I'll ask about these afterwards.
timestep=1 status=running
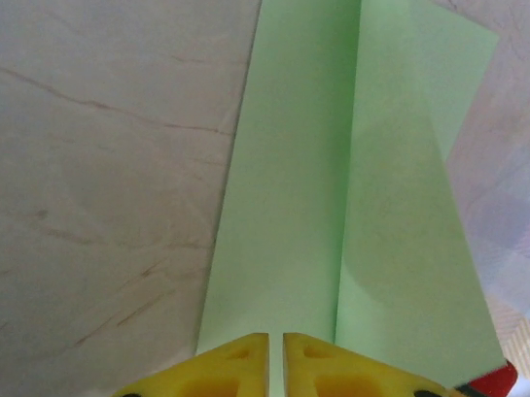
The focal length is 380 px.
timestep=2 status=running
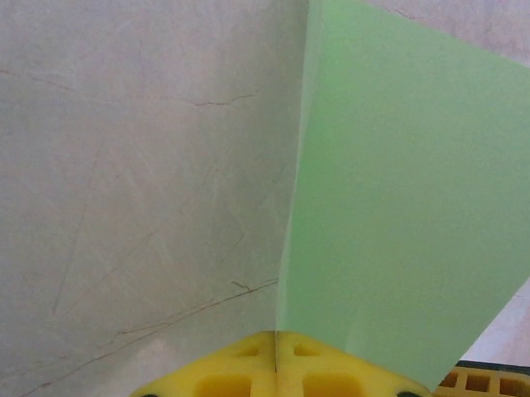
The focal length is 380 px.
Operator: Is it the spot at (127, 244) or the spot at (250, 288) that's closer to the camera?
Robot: the spot at (127, 244)
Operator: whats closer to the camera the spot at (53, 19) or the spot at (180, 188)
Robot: the spot at (53, 19)
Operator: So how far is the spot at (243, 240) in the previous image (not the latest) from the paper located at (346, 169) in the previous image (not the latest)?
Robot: approx. 3.8 cm
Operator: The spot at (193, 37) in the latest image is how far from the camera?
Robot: approx. 8.7 cm
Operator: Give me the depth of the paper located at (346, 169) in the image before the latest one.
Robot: approx. 11.0 cm
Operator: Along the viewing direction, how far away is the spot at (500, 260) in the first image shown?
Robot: approx. 29.0 cm
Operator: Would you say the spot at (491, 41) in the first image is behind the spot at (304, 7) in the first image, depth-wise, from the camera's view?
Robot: yes
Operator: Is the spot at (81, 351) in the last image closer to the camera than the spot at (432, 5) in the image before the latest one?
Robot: yes
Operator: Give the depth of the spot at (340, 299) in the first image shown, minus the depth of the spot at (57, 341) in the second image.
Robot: 5.5 cm
